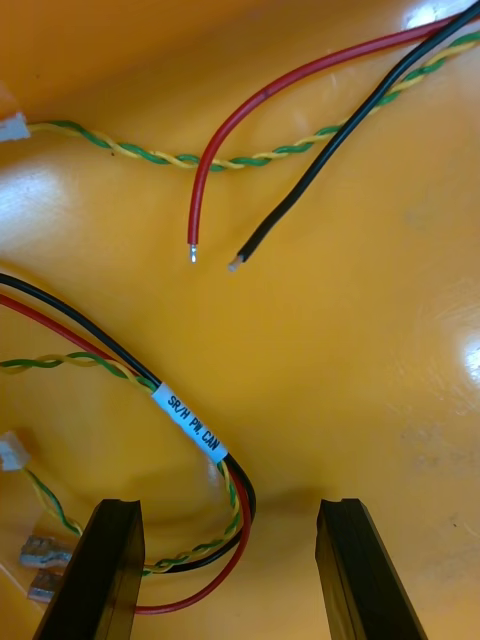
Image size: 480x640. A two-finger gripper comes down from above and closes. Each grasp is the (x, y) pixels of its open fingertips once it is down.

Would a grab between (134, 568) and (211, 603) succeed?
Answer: Yes

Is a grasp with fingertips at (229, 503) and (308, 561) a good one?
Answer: No

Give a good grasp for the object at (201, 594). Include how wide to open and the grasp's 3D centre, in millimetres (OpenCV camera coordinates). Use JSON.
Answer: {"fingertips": [[175, 546], [244, 587]], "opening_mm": 27, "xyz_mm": [-6, 73, 115]}

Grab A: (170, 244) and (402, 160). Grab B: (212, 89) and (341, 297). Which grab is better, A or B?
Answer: B

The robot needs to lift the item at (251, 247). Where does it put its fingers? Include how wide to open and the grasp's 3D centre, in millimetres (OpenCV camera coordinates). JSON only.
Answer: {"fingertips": [[238, 144], [330, 245]], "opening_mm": 25, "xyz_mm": [10, -23, 74]}

